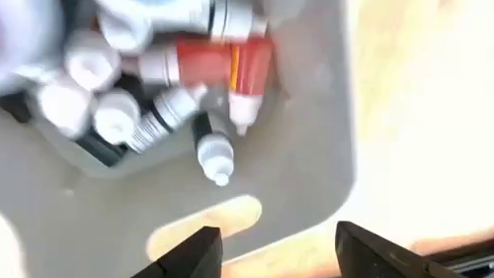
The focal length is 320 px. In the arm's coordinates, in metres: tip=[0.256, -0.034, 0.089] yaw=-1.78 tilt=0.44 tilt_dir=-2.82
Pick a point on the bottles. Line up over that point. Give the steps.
Bottles: pixel (154, 68)
Going straight down, the gripper lands at: (234, 110)
Error right in the picture ≈ -0.035 m
Error up in the picture ≈ 0.027 m
Picture right, in the arm's axes = (cos(yaw), sin(yaw)) = (cos(-1.78), sin(-1.78)) = (-0.208, -0.978)
Picture up, in the arm's axes = (-sin(yaw), cos(yaw)) = (0.978, -0.208)
Move = error right × picture right + error up × picture up = -0.035 × (-0.208, -0.978) + 0.027 × (0.978, -0.208) = (0.034, 0.029) m
Target = tip + move = (0.256, -0.034) + (0.034, 0.029) = (0.290, -0.005) m
Length of the move = √(0.034² + 0.029²) = 0.045 m
Lined up before moving (within 0.02 m)? 0.045 ≥ 0.02, so no
